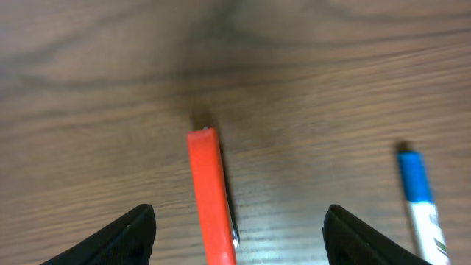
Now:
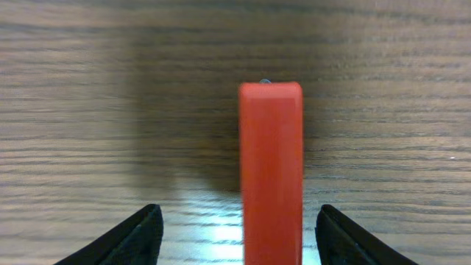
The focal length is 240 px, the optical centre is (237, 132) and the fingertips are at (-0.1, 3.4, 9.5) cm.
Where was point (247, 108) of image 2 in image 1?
[191, 145]
